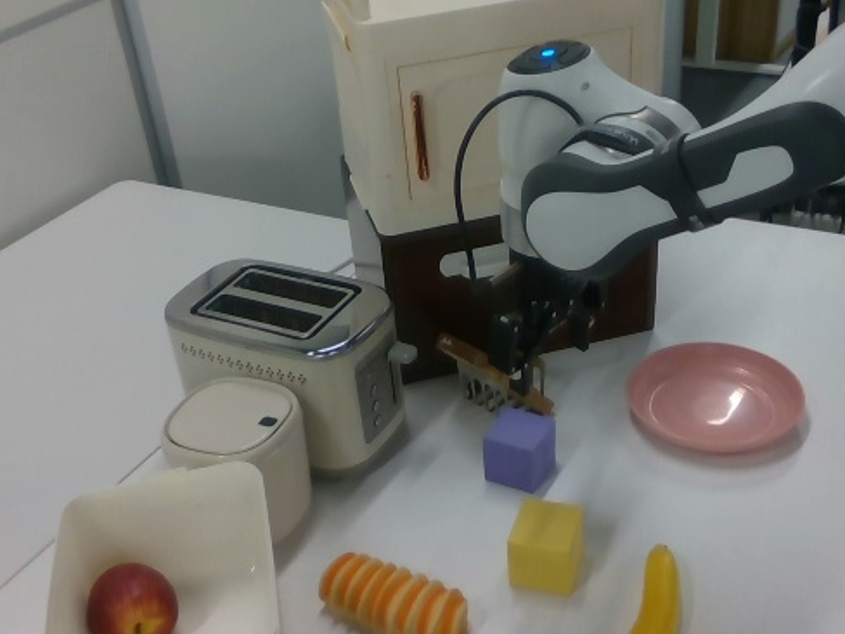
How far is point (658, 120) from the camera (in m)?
0.824
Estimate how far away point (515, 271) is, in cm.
97.9
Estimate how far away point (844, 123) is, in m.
0.658
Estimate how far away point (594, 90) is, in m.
0.838
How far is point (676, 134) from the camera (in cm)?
82.3
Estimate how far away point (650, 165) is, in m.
0.729
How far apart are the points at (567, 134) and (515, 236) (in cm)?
11.7
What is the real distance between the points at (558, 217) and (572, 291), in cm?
20.6
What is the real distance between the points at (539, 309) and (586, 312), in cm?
7.2
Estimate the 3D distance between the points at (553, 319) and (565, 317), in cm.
3.4
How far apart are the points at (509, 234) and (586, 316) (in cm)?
14.9
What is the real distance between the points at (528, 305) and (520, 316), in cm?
1.3
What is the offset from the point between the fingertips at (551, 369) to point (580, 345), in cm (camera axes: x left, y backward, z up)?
-3.3, -1.7, 2.4
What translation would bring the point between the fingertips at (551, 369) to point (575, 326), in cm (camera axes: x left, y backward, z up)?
-2.6, -0.8, 4.4
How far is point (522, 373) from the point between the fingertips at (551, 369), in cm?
6.0
